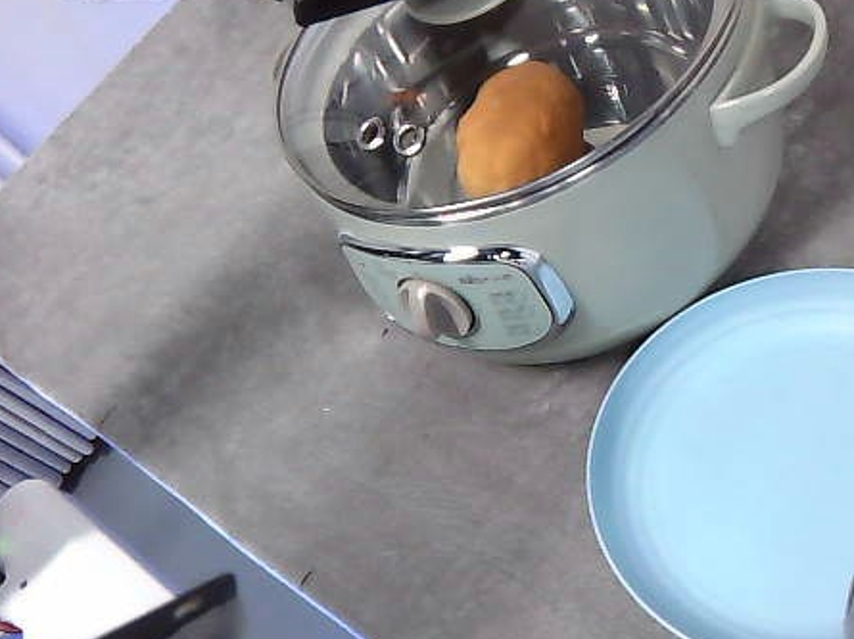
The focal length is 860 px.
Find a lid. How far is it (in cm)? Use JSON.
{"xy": [377, 89], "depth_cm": 48.7}
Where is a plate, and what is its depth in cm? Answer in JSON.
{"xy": [822, 423], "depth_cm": 41.0}
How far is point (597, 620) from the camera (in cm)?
40.6
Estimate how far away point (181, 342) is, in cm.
59.3
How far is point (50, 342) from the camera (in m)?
0.641
